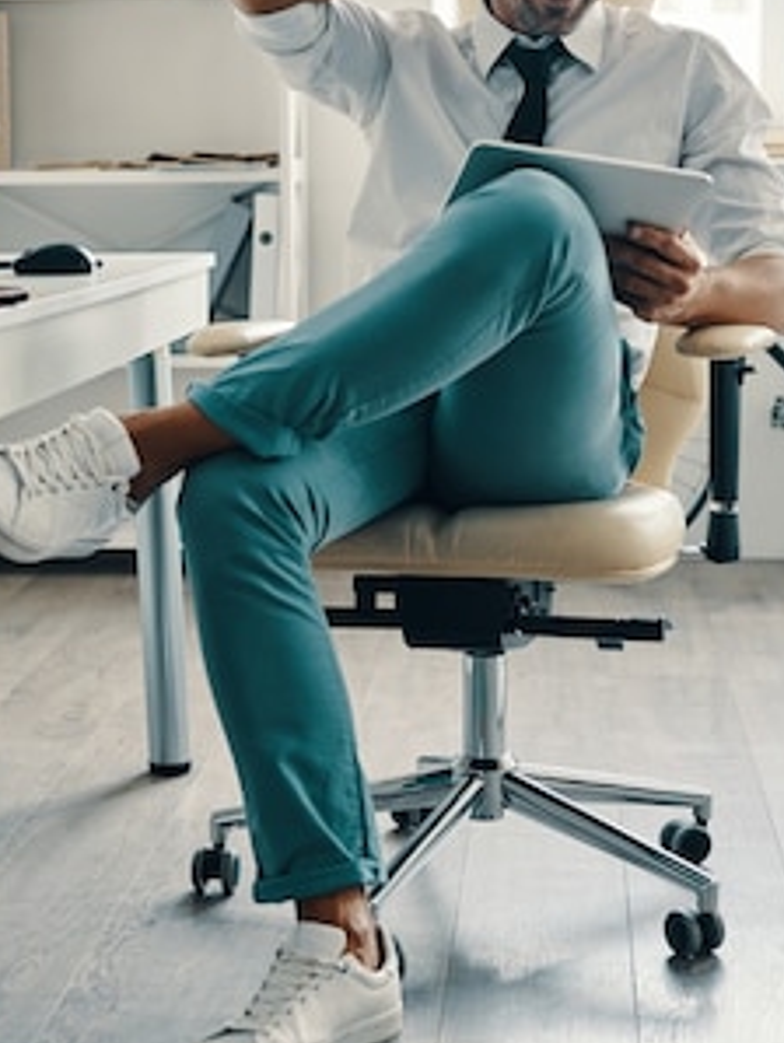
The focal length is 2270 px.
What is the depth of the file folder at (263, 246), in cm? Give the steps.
Edge pixels: (267, 190), (264, 319)
Physical size ≈ 23.3 cm
Apparent size = √((267 - 264)² + (319 - 190)²) = 129 px
Distance = focal length × physical size / apparent size = 2270 × 23.3 / 129 = 410.0 cm
